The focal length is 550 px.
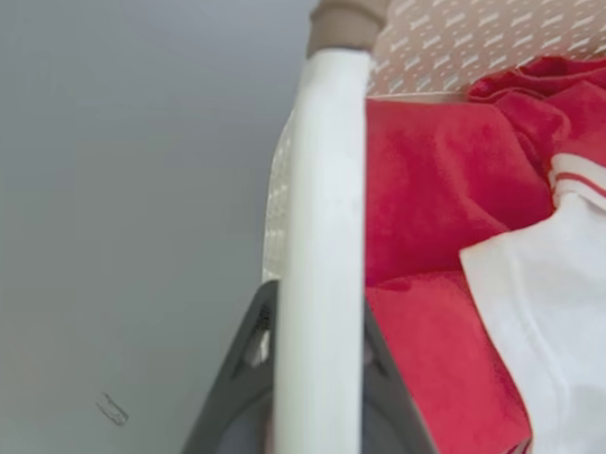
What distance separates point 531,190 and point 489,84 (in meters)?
0.047

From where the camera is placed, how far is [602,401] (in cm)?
17.6

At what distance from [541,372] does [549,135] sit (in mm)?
78

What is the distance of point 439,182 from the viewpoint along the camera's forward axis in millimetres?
173

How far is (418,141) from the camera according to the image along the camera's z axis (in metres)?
0.173

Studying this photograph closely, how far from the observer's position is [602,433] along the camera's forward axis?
17.8cm

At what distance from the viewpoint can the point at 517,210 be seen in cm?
17.8

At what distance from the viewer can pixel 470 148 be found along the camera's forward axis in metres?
0.177

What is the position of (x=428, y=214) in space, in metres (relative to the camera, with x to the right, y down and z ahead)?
(0.039, -0.004, 0.174)

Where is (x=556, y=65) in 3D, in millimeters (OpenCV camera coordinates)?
(91, -58, 202)

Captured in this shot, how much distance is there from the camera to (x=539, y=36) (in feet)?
0.635

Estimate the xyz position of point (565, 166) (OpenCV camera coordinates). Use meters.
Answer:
(0.082, -0.019, 0.175)

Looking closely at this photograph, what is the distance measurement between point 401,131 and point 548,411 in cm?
10.0

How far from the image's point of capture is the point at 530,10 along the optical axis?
0.180m

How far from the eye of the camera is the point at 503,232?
0.553 ft

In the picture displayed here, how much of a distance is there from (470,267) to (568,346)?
0.043 m
